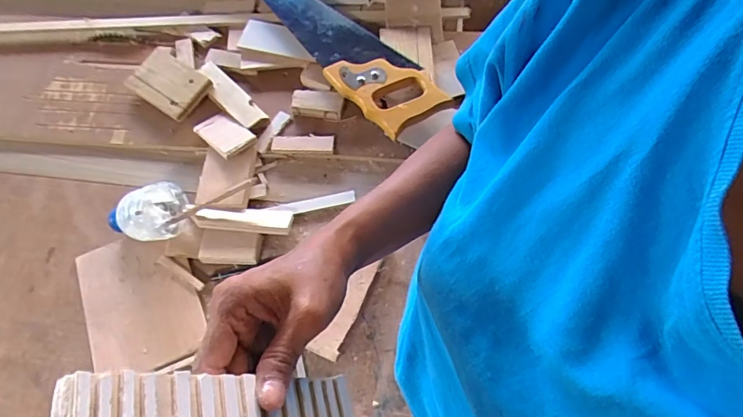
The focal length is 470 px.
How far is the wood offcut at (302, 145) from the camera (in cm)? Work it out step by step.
Opposite edges: (271, 144), (334, 144)
True size ≈ 8.4 cm
Apparent size = 334 − 271 = 63 px
Distance from the camera = focal length × true size ÷ apparent size = 470 × 8.4 ÷ 63 = 62.7 cm
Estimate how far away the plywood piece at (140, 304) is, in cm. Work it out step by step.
Opposite edges: (140, 242), (140, 371)
True size ≈ 14.9 cm
Apparent size = 371 − 242 = 129 px
Distance from the camera = focal length × true size ÷ apparent size = 470 × 14.9 ÷ 129 = 54.3 cm
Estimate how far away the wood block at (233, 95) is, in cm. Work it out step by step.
Opposite edges: (199, 68), (261, 124)
True size ≈ 11.5 cm
Apparent size = √((261 − 199)² + (124 − 68)²) = 84 px
Distance from the camera = focal length × true size ÷ apparent size = 470 × 11.5 ÷ 84 = 64.3 cm
